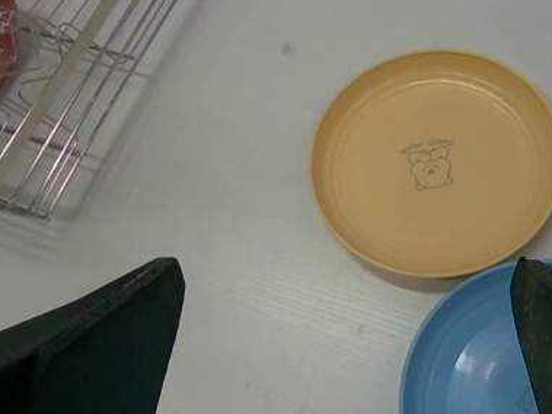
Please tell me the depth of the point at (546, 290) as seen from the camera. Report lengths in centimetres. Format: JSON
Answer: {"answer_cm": 11.6}
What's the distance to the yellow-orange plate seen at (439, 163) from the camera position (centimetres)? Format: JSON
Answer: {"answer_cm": 45.3}
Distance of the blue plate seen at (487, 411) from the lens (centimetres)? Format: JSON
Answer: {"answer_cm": 37.8}
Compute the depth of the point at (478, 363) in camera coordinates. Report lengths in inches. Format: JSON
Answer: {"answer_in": 15.4}
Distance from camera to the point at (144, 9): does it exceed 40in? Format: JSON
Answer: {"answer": false}
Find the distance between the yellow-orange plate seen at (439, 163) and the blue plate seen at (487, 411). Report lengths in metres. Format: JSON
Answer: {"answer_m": 0.189}
